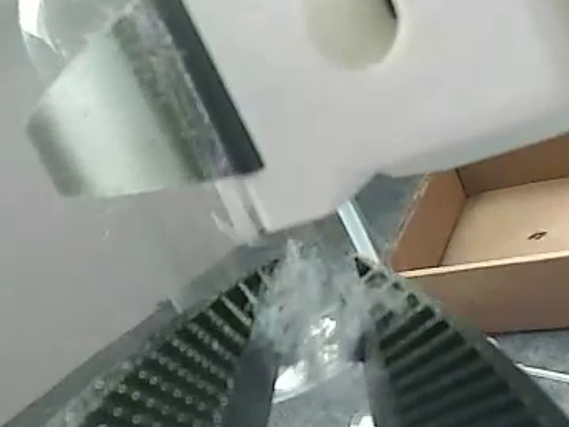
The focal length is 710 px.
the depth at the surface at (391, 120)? approx. 7.8 centimetres
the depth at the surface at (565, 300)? approx. 32.3 centimetres
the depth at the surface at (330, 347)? approx. 11.5 centimetres
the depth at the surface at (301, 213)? approx. 8.6 centimetres
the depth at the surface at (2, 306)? approx. 48.6 centimetres
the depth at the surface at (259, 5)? approx. 7.7 centimetres
